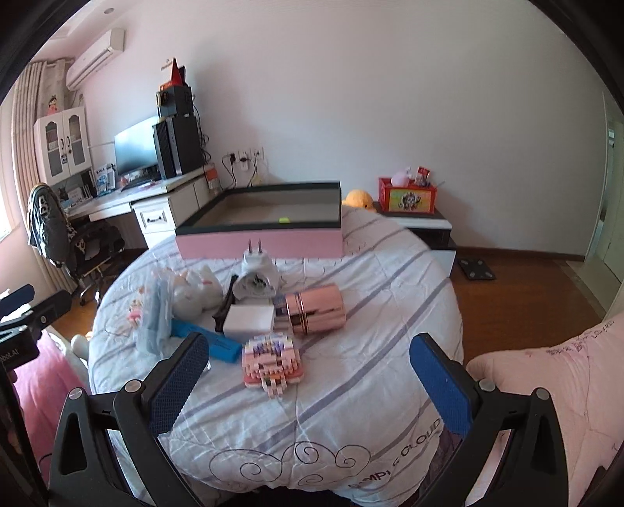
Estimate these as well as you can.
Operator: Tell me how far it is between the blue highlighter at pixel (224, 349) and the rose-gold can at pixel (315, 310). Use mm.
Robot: 95 millimetres
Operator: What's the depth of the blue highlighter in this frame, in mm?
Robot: 211 millimetres
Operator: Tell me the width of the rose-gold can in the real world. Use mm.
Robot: 53 millimetres
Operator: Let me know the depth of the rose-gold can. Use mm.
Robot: 221 millimetres
